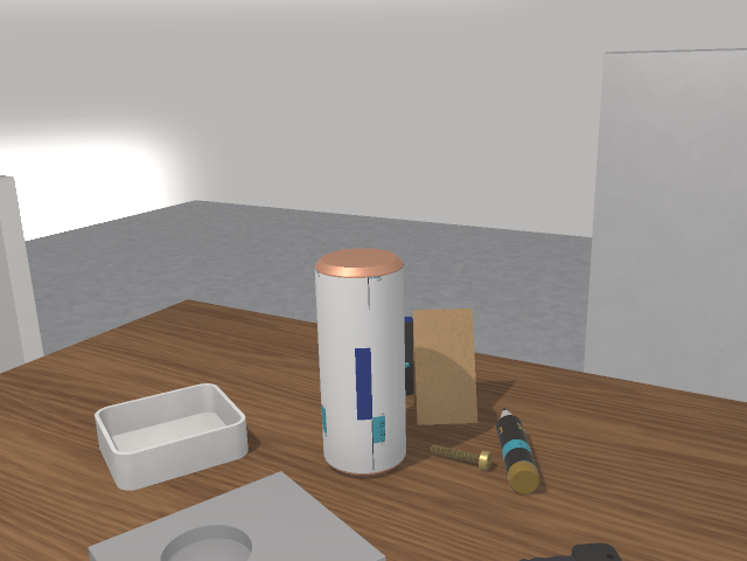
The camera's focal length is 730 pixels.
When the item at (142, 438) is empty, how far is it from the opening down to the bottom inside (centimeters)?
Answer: 2.2
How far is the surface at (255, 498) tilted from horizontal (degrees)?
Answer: 0
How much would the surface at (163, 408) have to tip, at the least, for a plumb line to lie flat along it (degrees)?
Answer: 0
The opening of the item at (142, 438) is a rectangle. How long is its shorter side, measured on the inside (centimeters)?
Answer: 7.0
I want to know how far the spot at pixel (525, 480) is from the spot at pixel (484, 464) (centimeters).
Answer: 3.2
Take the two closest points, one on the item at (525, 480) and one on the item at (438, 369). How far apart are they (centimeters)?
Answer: 1.7
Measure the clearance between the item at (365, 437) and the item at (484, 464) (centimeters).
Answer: 1.6
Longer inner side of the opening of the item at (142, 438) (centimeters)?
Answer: 8.0
